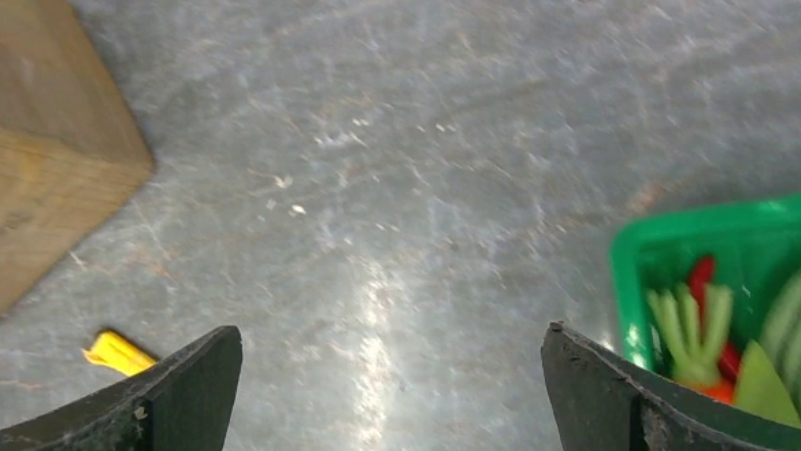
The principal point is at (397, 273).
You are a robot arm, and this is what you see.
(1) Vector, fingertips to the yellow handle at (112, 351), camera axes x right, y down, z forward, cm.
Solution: (-23.1, 4.6, 28.6)
